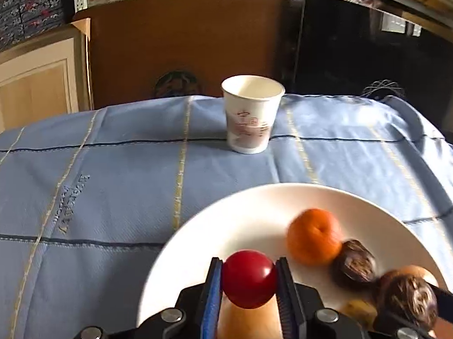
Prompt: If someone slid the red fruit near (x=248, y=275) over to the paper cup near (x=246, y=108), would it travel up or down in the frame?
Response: up

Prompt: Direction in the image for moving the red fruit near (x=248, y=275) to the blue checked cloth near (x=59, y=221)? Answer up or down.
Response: up

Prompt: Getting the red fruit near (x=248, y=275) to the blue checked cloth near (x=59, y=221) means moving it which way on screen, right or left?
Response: left

